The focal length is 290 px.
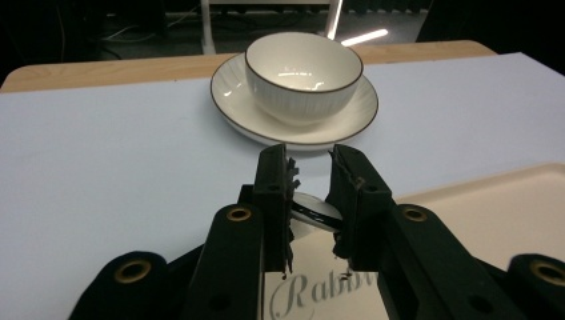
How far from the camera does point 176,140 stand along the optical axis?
287 mm

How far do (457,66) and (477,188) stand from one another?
27.5cm

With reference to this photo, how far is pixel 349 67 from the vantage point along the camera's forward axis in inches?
11.66

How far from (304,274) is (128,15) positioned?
1.891m

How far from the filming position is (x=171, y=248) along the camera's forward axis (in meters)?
0.211

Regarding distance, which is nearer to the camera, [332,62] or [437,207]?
[437,207]

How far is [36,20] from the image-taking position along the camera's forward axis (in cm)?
105.7

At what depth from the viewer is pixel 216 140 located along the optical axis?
0.957ft

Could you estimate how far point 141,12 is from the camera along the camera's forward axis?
150.2 cm

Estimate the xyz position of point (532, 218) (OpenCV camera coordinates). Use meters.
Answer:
(0.227, 0.052, 0.260)

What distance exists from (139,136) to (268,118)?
0.429 ft

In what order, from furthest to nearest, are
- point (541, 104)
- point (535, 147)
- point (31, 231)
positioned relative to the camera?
1. point (541, 104)
2. point (535, 147)
3. point (31, 231)

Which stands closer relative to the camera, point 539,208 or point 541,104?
point 539,208

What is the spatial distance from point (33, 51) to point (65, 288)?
1.355 m

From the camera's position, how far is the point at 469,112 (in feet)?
1.223

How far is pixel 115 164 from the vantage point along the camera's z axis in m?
0.258

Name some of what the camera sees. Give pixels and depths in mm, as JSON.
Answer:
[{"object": "white spoon", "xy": [315, 211], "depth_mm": 95}, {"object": "bowl", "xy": [303, 74], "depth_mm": 327}]

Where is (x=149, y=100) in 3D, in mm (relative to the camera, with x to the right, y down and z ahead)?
(-150, -68, 326)
